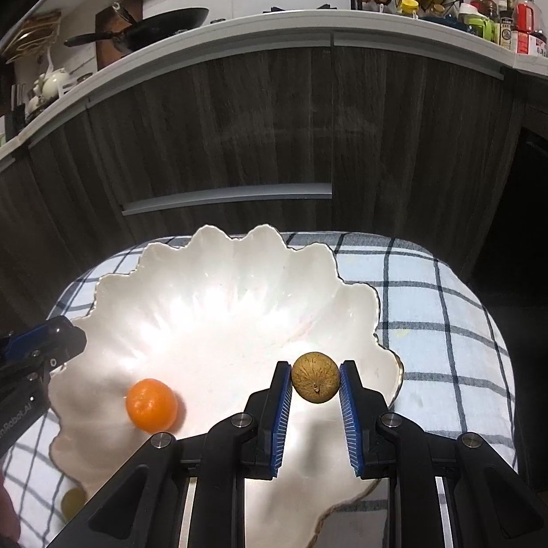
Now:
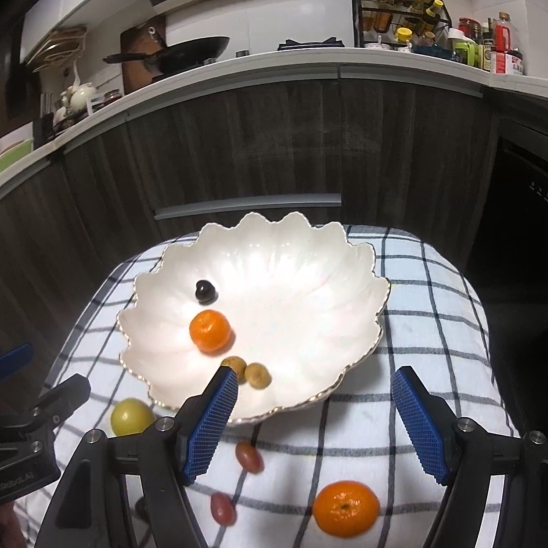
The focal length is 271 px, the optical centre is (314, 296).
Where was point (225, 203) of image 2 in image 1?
[198, 195]
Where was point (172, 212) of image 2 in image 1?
[141, 207]
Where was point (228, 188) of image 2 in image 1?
[200, 178]
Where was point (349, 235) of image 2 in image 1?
[340, 251]
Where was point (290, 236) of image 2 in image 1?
[259, 261]
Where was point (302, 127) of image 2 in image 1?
[286, 104]
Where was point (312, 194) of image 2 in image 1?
[298, 184]
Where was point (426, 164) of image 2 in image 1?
[435, 152]
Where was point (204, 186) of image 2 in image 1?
[173, 177]
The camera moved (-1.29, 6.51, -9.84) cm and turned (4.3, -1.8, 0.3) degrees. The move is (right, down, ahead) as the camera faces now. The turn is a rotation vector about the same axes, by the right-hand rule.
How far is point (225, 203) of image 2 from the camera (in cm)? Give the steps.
Match in image 1: (198, 195)
Lens distortion: too large to triangulate
Depth by eye ≈ 70.4 cm
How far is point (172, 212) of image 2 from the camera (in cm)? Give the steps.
Match in image 1: (141, 207)
Lens distortion: too large to triangulate
Depth by eye ≈ 72.4 cm
